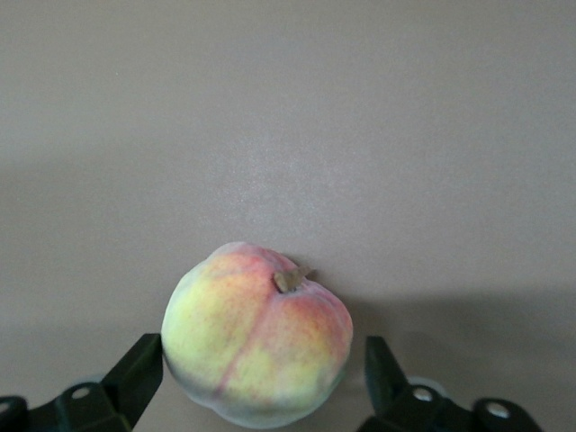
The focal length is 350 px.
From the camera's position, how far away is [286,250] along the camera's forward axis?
0.200 meters

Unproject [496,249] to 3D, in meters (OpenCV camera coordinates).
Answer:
(0.105, 0.016, 0.176)

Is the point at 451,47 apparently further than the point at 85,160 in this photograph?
No

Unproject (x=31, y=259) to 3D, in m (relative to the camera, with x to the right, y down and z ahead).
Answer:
(-0.179, 0.029, 0.239)

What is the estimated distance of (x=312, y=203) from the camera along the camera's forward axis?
7.86 inches

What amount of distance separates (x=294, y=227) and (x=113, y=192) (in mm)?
125

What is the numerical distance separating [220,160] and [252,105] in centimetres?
3.9

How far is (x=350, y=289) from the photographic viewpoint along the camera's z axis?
19.0 cm

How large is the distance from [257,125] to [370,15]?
0.092m

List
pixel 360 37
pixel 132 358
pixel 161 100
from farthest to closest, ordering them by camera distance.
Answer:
pixel 161 100 > pixel 360 37 > pixel 132 358

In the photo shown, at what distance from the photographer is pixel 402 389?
0.111 m

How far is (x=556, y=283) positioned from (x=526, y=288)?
0.54 inches

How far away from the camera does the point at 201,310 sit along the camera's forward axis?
0.426 feet

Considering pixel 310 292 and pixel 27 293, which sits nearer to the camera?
pixel 310 292

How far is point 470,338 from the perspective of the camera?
0.574 ft

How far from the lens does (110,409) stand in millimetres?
100

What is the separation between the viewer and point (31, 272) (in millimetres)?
238

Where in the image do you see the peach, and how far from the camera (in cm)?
[256,334], 12.6 cm
